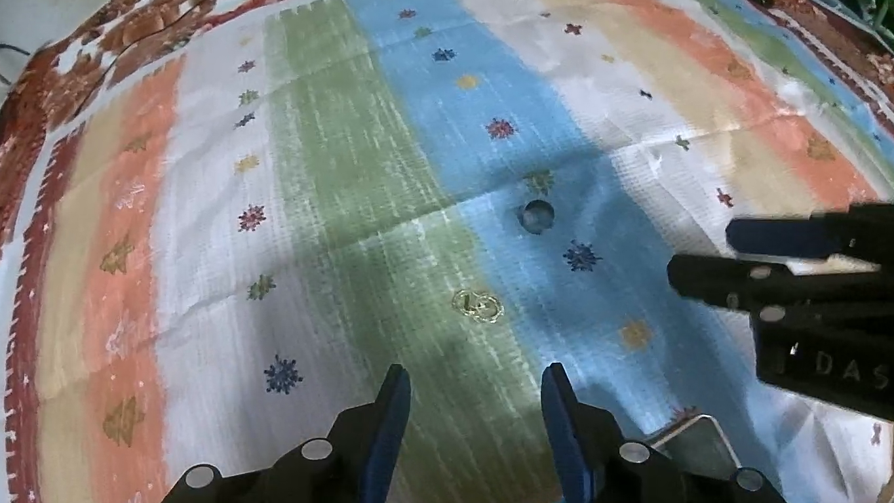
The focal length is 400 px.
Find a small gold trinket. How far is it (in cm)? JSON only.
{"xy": [478, 304], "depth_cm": 22.4}
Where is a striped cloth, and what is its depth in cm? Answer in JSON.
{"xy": [336, 173], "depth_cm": 26.6}
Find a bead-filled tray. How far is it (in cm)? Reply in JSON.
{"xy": [697, 435], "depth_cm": 13.2}
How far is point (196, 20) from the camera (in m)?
0.414
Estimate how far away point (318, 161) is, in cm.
27.1
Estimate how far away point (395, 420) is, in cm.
9.8
